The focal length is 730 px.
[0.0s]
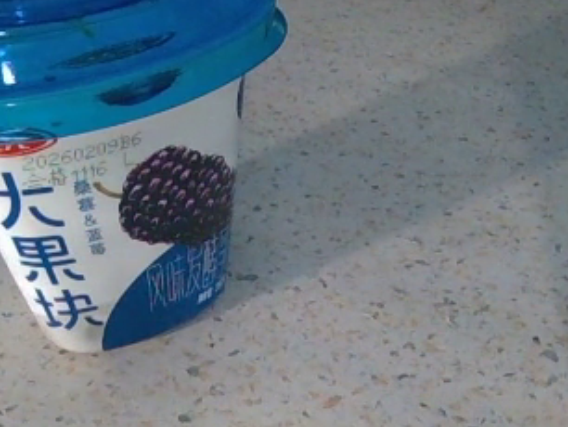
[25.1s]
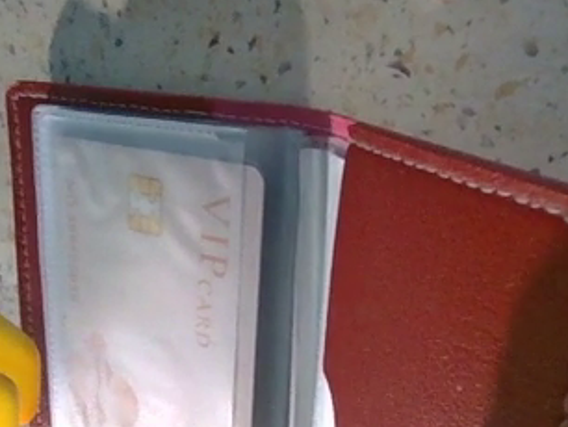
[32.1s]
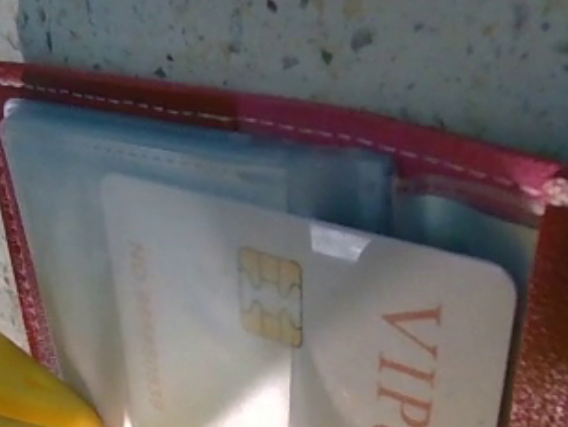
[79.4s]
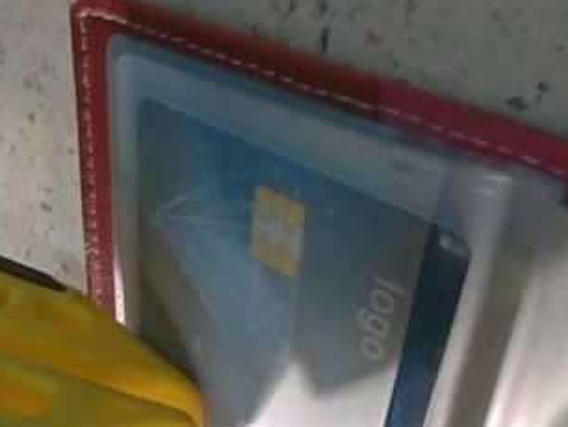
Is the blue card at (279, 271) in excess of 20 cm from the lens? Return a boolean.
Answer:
false
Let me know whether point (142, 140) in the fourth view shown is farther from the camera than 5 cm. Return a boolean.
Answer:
true
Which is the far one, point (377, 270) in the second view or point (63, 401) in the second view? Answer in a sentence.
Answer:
The more distant is point (63, 401) in the second view.
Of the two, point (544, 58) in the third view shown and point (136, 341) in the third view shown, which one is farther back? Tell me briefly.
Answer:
Point (136, 341) in the third view shown, by depth.
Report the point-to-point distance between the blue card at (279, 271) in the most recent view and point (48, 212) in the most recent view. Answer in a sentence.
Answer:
My estimate is 8 cm.
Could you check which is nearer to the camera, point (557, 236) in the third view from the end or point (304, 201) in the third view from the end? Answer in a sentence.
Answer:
Point (557, 236) in the third view from the end sits closer.
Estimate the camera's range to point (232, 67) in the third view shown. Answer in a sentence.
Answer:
Its depth is about 9 cm.
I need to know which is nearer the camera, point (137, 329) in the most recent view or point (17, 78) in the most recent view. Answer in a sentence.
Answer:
Point (137, 329) in the most recent view is in front.
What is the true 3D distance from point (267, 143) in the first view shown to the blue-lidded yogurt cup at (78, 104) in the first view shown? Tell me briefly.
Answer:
17 cm or so.
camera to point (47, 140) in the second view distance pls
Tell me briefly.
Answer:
16 cm, roughly.
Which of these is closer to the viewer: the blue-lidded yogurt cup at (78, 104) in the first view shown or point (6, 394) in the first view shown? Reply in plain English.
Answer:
Looks like the blue-lidded yogurt cup at (78, 104) in the first view shown.
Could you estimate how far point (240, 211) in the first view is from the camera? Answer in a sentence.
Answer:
It's roughly 28 cm from the lens.
